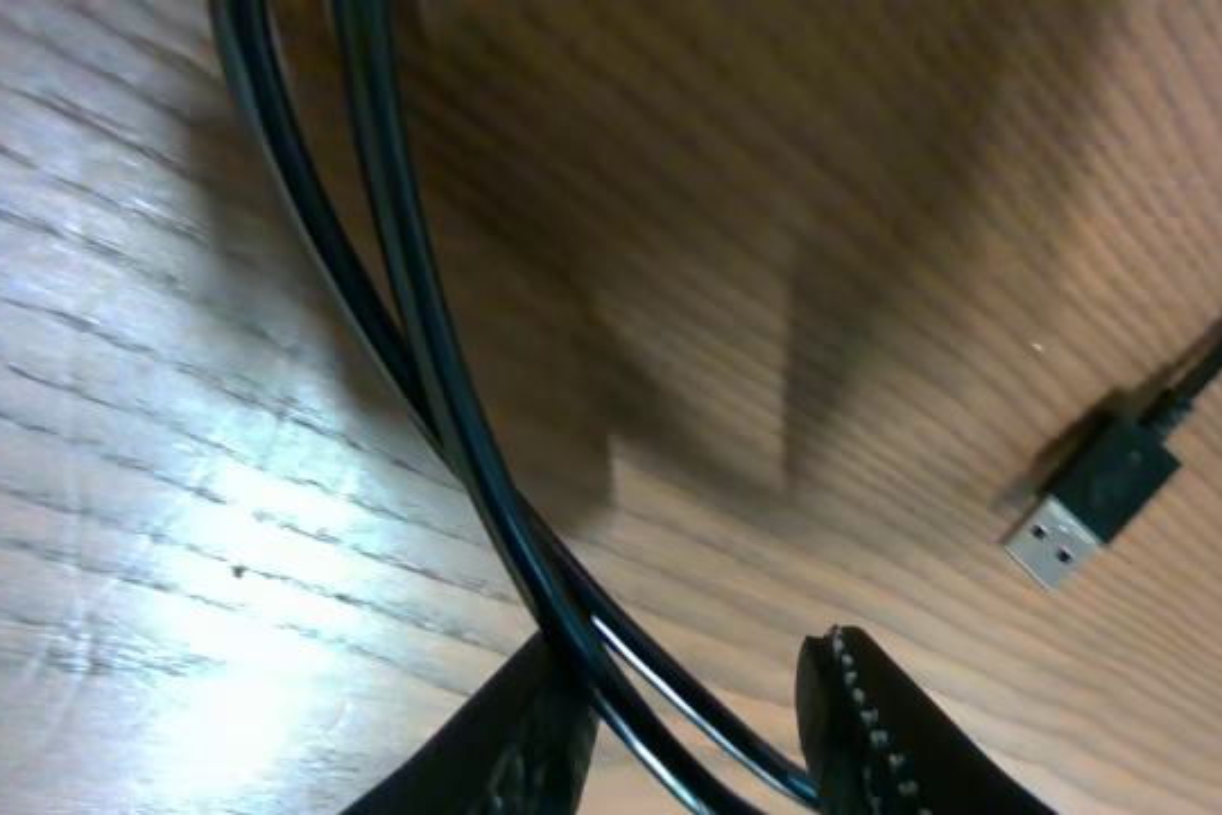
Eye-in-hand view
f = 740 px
i need the depth for the USB plug
Give it in cm. Roughly is fine. Format: JSON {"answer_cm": 13}
width check, the USB plug vs 4 cm: is it wider
Format: JSON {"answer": false}
How long is the USB plug, as best you can tell, in cm? Roughly is fine. Format: JSON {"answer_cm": 4}
